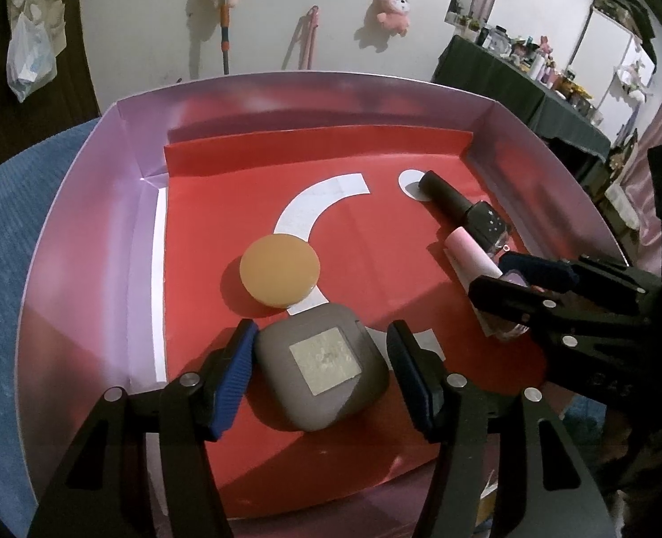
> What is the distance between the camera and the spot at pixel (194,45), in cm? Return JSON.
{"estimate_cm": 78.8}
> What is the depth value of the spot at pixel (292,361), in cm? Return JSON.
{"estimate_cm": 10.1}
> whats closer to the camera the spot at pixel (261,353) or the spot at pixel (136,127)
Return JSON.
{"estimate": "spot at pixel (261,353)"}
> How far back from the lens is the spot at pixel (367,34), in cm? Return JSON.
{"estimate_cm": 95.0}
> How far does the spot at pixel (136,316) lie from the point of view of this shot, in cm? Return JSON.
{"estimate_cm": 11.6}
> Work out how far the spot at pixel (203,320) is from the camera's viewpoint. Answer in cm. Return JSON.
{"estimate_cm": 12.4}
